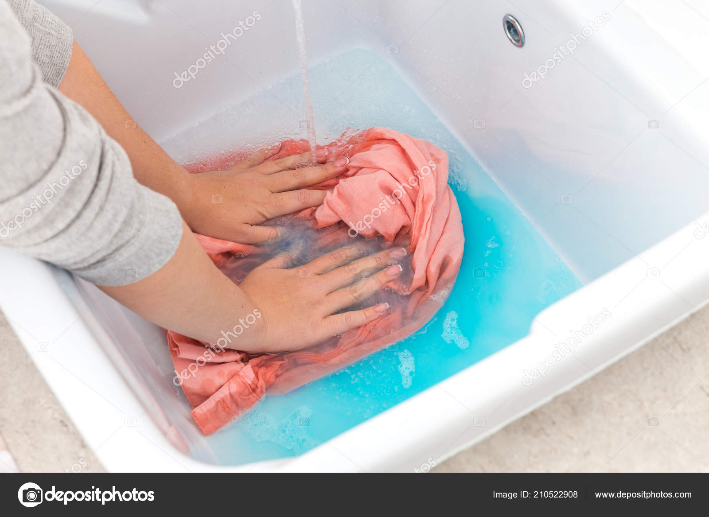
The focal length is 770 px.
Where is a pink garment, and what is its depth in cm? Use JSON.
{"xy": [350, 206], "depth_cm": 79.7}
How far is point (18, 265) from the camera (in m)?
0.600
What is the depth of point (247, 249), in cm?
79.6
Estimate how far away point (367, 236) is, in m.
0.819
